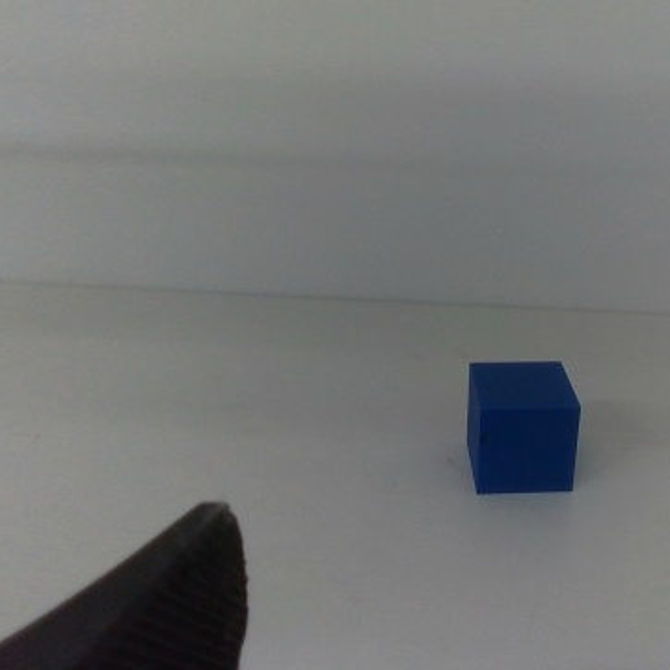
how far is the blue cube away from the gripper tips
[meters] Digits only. 0.297
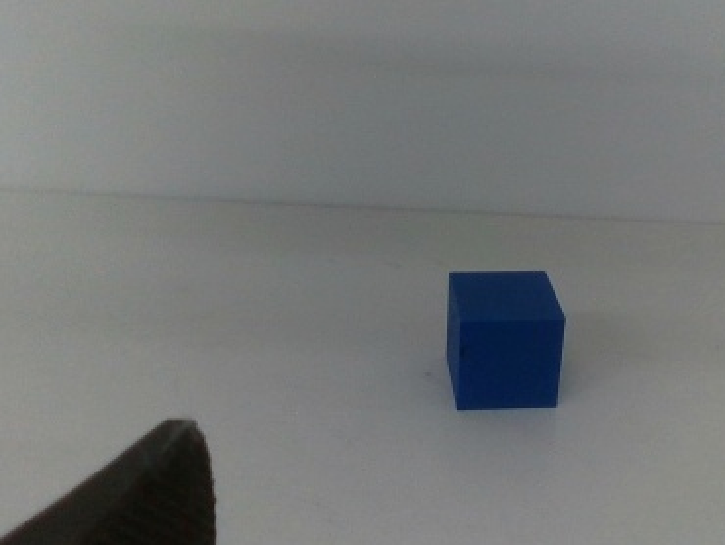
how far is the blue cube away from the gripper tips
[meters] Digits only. 0.298
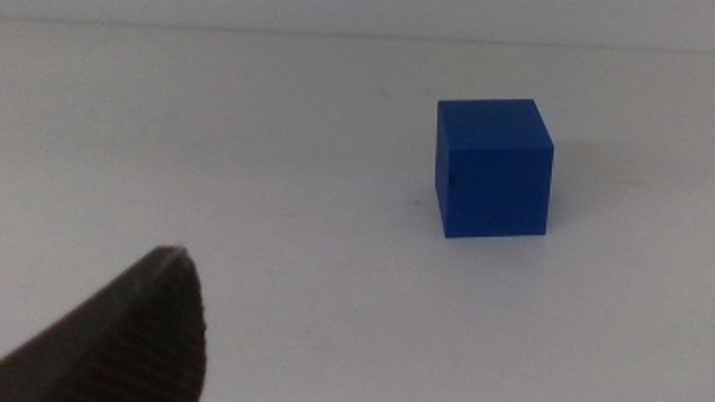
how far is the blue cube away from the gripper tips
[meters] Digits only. 0.296
